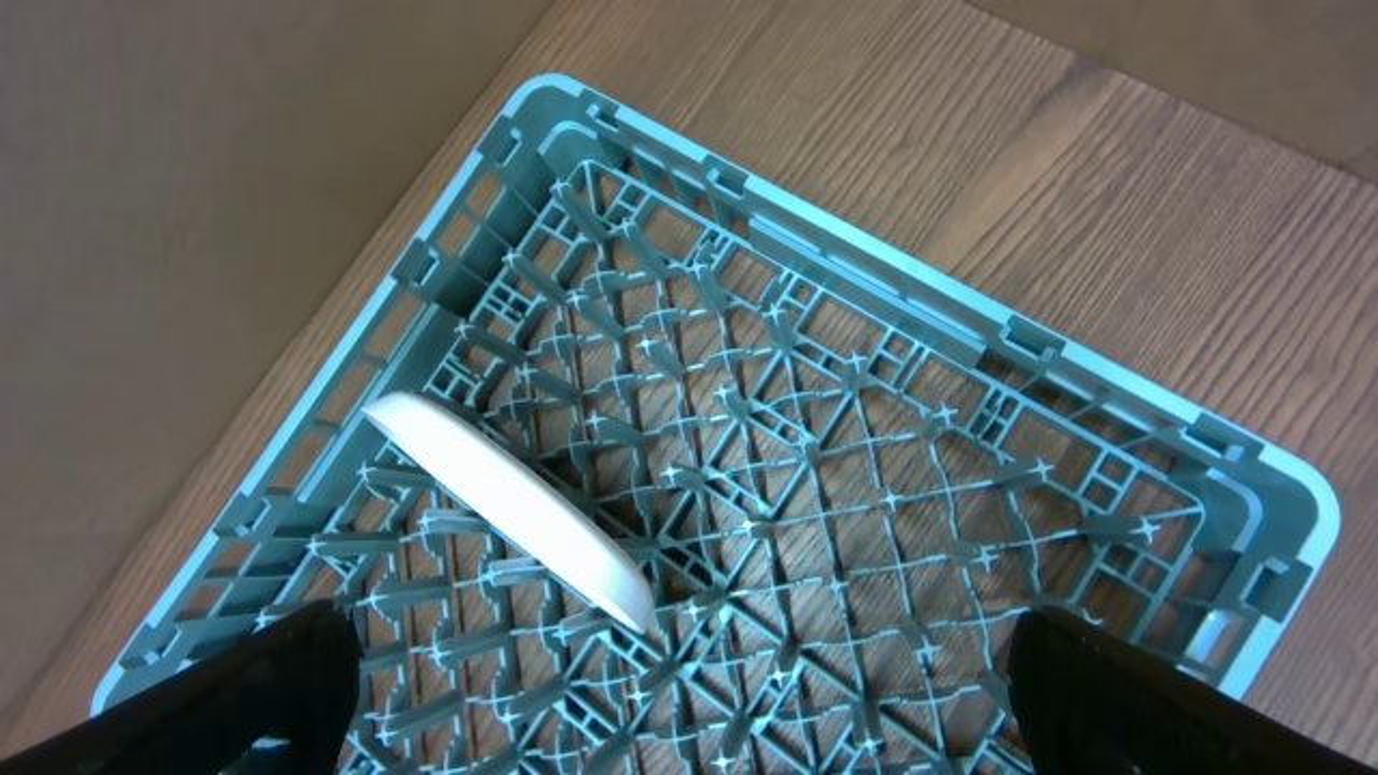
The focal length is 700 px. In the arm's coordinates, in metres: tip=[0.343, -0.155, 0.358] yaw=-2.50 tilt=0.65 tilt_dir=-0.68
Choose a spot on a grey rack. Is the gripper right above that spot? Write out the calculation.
Grey rack: pixel (905, 496)
Where the gripper would land: (792, 551)
Offset right in the image ≈ 0.070 m
Offset up in the image ≈ 0.034 m
Image right, in the arm's axes = (cos(yaw), sin(yaw)) = (cos(-2.50), sin(-2.50)) = (-0.801, -0.598)
Image up, in the arm's axes = (-sin(yaw), cos(yaw)) = (0.598, -0.801)
Move = offset right × image right + offset up × image up = 0.070 × (-0.801, -0.598) + 0.034 × (0.598, -0.801) = (-0.036, -0.069) m
Target = tip + move = (0.343, -0.155) + (-0.036, -0.069) = (0.307, -0.224) m
Distance to move = √((-0.036)² + (-0.069)²) = 0.078 m
Lined up (within 0.02 m)? 0.078 ≥ 0.02, so no
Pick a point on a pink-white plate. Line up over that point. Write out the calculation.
Pink-white plate: pixel (517, 517)
Where the gripper would land: (792, 551)
Offset right in the image ≈ -0.121 m
Offset up in the image ≈ 0.018 m
Image right, in the arm's axes = (cos(yaw), sin(yaw)) = (cos(-2.50), sin(-2.50)) = (-0.801, -0.598)
Image up, in the arm's axes = (-sin(yaw), cos(yaw)) = (0.598, -0.801)
Move = offset right × image right + offset up × image up = -0.121 × (-0.801, -0.598) + 0.018 × (0.598, -0.801) = (0.108, 0.058) m
Target = tip + move = (0.343, -0.155) + (0.108, 0.058) = (0.451, -0.097) m
Distance to move = √(0.108² + 0.058²) = 0.123 m
Lined up already (within 0.02 m)? 0.123 ≥ 0.02, so no
